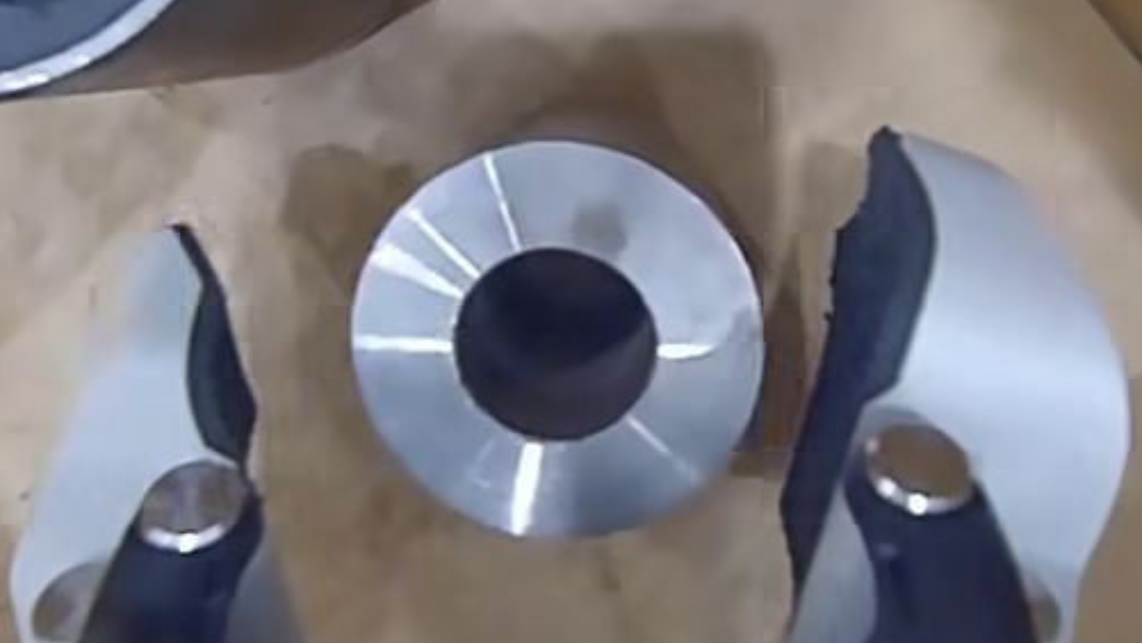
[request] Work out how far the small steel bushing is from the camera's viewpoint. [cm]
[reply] Maybe 10.6 centimeters.
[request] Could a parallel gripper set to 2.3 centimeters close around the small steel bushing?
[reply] no
